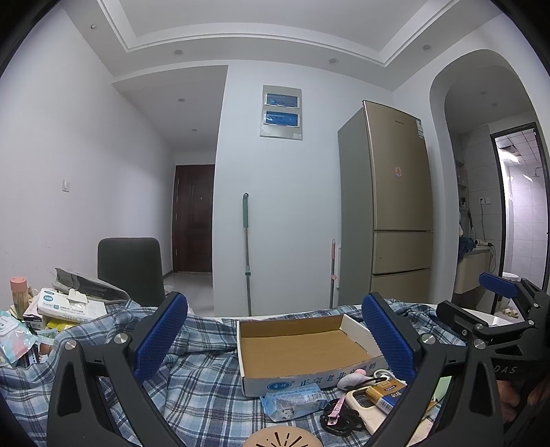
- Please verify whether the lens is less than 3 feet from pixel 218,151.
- No.
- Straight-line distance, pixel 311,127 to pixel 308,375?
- 5.5 feet.
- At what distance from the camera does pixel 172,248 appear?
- 12.8 feet.
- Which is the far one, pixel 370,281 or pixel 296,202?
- Pixel 296,202.
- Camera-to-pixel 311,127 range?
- 5.0 feet.
